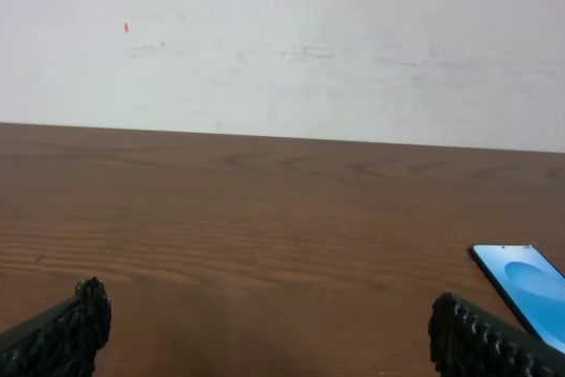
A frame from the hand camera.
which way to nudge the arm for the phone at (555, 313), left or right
Right.
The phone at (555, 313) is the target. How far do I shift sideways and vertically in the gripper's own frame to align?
9.9 inches to the right, 6.1 inches down.
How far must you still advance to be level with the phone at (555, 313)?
5.9 inches.
